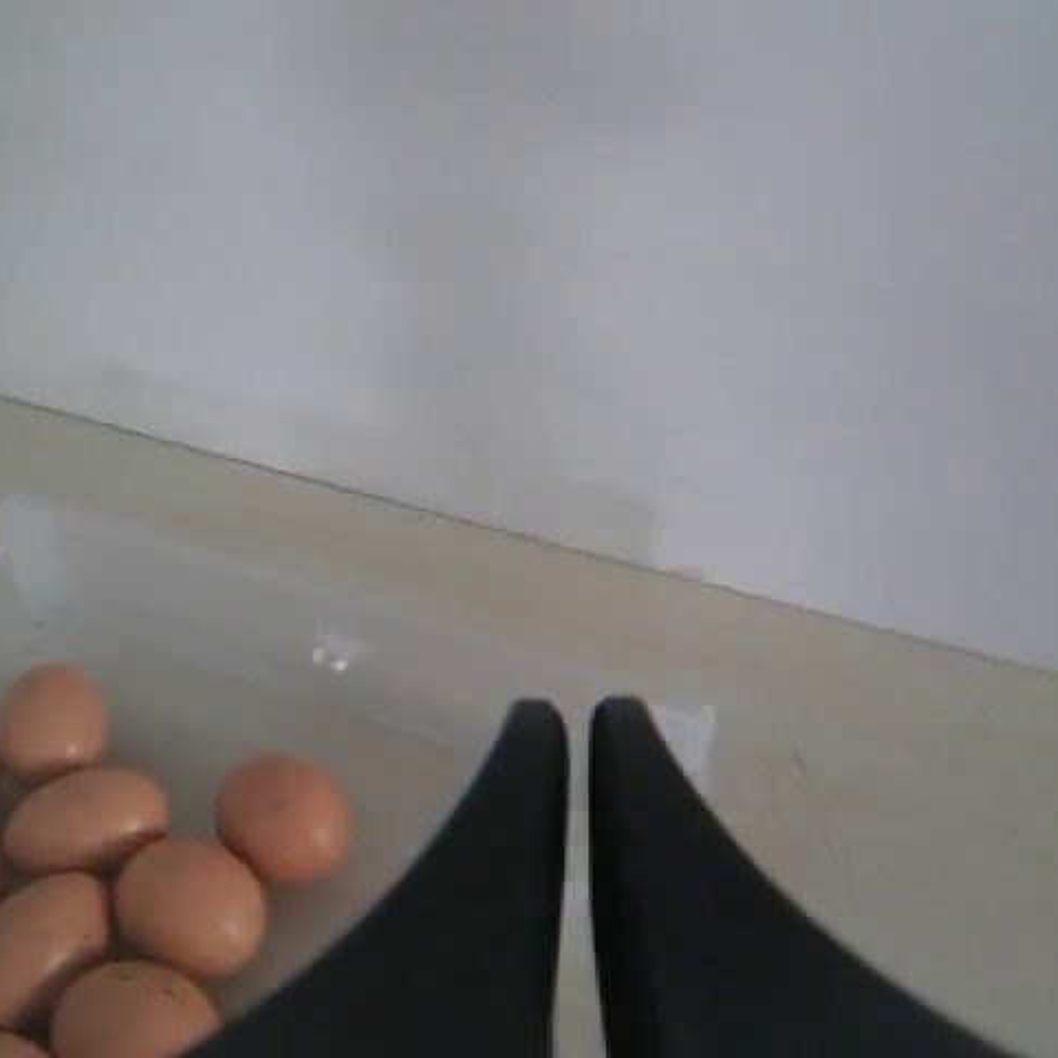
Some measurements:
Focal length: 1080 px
1. will need to grip the brown egg at column 190, row 904, how wide is it
Answer in a sentence.
In reality, the brown egg at column 190, row 904 is 5.6 centimeters wide.
2. Estimate the camera's range to the brown egg at column 190, row 904. Answer in a sentence.
The distance from the camera to the brown egg at column 190, row 904 comes out to 37.7 centimeters.
